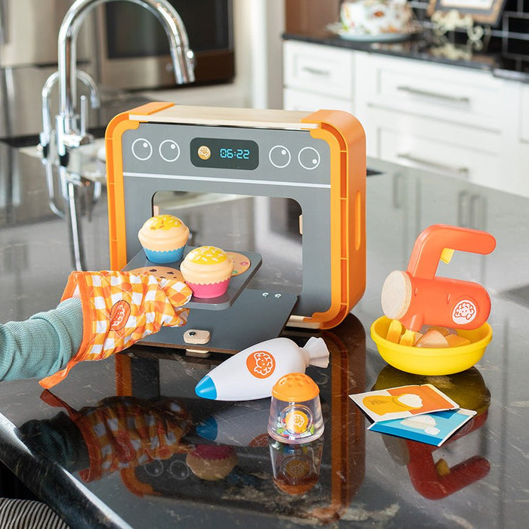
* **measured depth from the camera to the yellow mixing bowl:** 141 cm
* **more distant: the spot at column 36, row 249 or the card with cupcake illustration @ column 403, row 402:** the spot at column 36, row 249
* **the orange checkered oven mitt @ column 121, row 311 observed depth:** 142 cm
